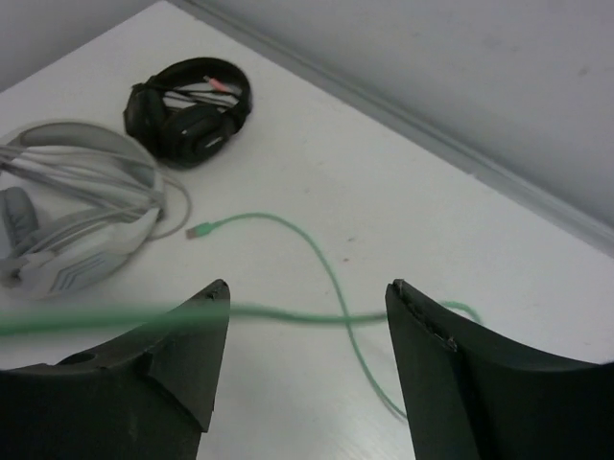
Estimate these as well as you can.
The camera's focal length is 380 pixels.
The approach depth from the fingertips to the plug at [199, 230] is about 22.5 centimeters.
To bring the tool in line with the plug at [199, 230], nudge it left.
